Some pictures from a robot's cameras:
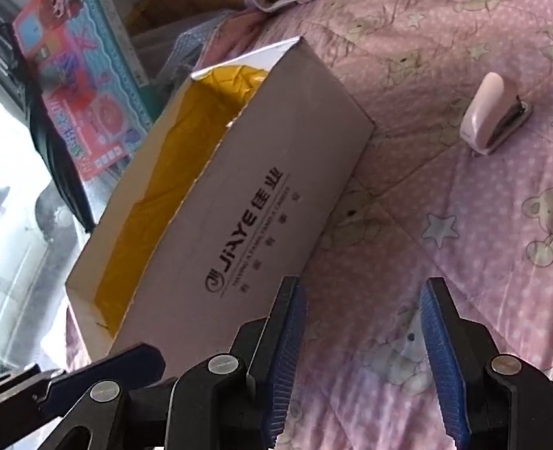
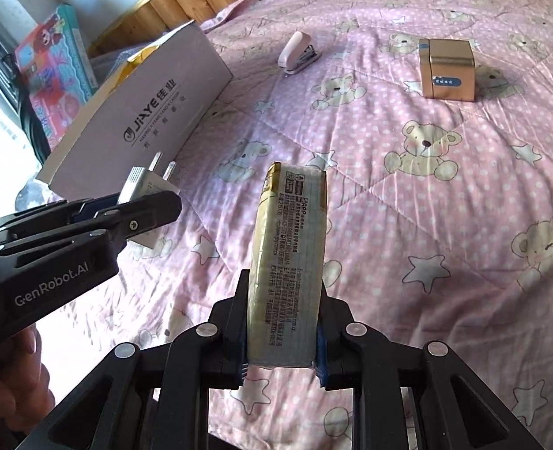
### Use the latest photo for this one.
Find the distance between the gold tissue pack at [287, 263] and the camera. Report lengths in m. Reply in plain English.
Approximately 0.090 meters.

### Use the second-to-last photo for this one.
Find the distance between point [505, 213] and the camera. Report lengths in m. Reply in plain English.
The camera is 0.234 meters from point [505, 213].

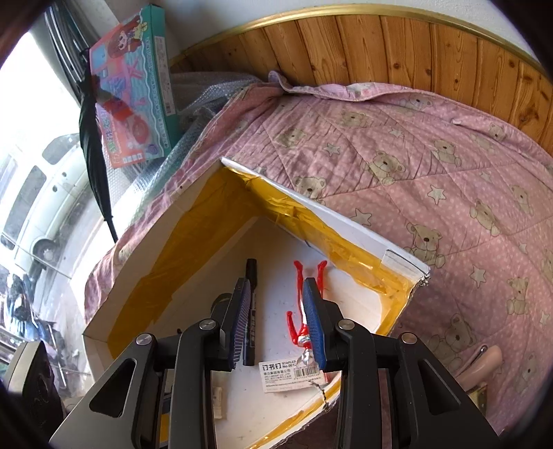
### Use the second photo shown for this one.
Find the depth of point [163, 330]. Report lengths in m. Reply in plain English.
Depth: 0.206 meters.

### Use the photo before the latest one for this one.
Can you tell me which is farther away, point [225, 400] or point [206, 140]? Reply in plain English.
I think point [206, 140].

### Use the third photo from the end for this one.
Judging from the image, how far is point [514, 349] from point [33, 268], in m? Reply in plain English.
~4.969 meters

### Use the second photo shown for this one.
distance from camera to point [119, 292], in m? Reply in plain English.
0.258 meters.

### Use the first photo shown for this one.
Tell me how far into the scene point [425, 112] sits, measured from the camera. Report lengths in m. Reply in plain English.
That's 0.332 meters.

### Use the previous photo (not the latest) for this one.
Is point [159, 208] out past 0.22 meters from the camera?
no

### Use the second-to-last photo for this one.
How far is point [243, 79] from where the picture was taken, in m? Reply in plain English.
Its depth is about 0.376 meters.

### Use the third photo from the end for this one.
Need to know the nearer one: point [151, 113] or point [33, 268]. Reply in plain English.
The nearer one is point [151, 113].

